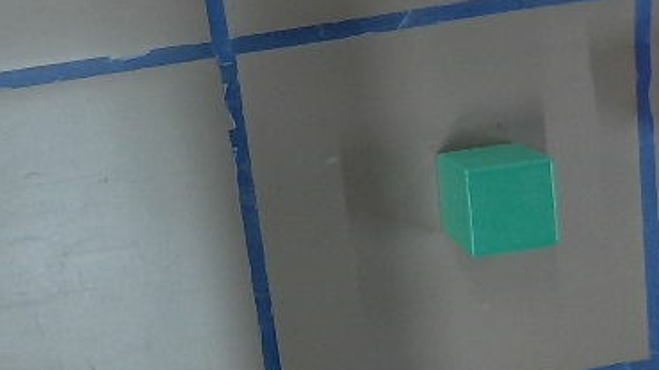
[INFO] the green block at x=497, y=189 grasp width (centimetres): 6.5
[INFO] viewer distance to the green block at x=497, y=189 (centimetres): 44.2
